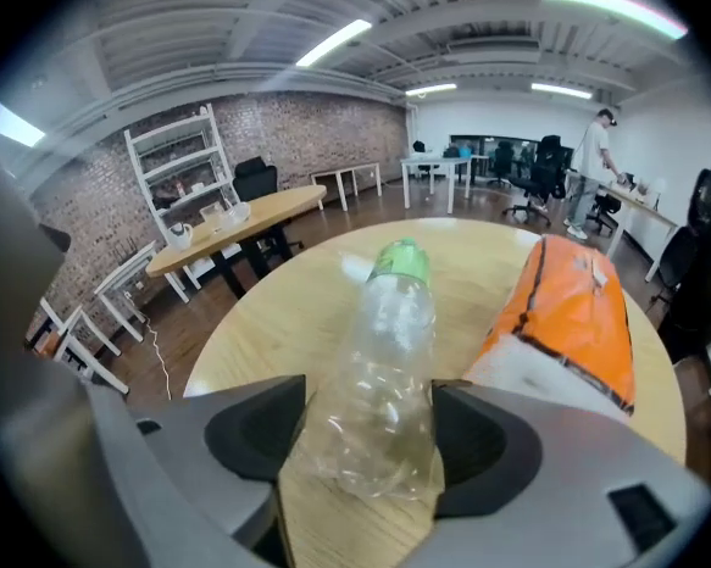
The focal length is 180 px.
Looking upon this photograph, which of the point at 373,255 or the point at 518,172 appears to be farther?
the point at 518,172

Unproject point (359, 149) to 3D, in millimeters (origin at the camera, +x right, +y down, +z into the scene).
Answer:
(47, -3215, 3827)

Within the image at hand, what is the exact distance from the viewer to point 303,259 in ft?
1.03

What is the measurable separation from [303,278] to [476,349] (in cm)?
23.0

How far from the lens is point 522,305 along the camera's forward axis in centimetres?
7.5

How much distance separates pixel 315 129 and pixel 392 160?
8.785 ft

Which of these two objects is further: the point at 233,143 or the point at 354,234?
the point at 233,143

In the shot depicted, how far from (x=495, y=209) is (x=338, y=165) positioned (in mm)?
3182

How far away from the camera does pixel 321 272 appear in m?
0.27

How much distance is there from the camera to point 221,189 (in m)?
2.23

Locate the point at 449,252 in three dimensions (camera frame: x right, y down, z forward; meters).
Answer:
(0.138, -0.047, 0.249)

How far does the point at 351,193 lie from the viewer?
4.14 meters

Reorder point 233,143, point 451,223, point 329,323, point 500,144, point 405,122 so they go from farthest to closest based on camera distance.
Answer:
point 405,122
point 500,144
point 233,143
point 451,223
point 329,323

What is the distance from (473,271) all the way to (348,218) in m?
2.77

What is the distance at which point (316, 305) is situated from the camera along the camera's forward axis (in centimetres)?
21.1

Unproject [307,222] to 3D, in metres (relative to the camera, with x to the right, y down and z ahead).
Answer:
(-0.825, -1.061, 3.054)

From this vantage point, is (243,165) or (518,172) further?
(518,172)

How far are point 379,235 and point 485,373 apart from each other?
0.29 m

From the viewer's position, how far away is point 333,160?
347.6 centimetres

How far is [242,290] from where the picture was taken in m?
1.13

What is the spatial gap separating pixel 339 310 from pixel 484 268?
0.627 ft

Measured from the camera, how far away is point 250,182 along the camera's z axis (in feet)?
5.53

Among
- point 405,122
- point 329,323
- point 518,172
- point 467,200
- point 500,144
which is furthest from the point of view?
point 405,122
